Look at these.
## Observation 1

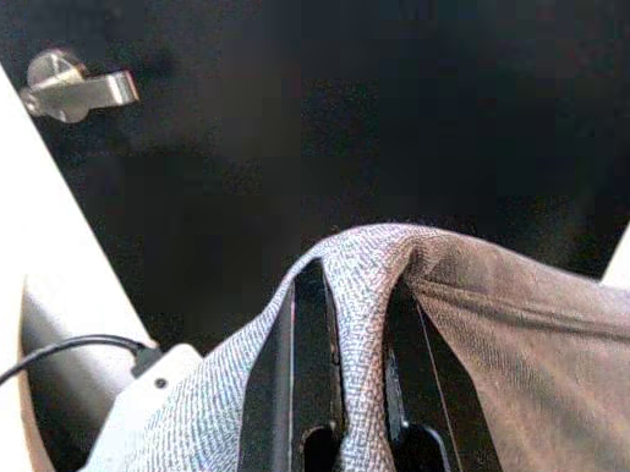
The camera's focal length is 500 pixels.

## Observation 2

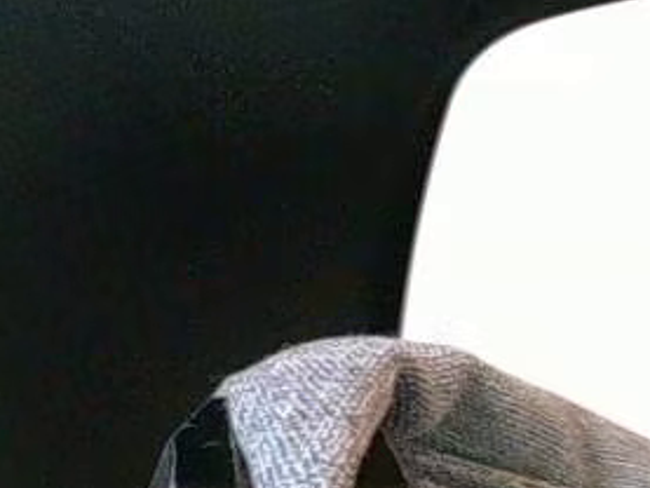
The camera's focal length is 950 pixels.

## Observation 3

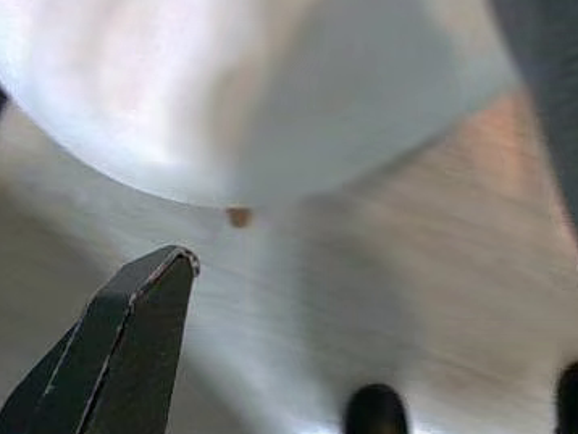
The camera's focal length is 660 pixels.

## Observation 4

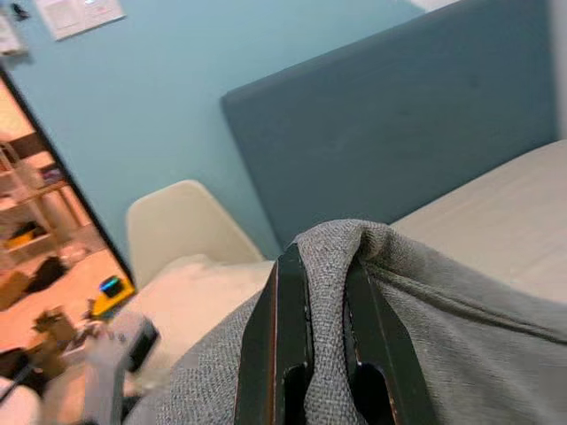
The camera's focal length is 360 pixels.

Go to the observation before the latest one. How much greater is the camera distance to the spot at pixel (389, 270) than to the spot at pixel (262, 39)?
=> approx. 359 mm
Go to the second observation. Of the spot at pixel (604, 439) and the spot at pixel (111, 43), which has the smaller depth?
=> the spot at pixel (604, 439)
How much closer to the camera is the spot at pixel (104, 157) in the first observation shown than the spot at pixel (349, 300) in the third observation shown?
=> 182 mm
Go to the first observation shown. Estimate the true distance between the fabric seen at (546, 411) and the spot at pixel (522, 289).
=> approx. 28 mm
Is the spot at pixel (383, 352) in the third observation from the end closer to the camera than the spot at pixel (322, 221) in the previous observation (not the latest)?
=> yep
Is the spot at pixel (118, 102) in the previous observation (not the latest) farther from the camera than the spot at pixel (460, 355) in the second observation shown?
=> yep
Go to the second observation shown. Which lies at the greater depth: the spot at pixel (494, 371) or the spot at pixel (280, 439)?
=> the spot at pixel (494, 371)
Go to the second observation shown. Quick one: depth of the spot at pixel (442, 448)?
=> approx. 114 mm
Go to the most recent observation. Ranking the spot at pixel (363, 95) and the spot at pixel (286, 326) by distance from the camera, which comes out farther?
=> the spot at pixel (363, 95)
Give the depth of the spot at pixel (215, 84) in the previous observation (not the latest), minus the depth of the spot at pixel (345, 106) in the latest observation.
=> -596 mm
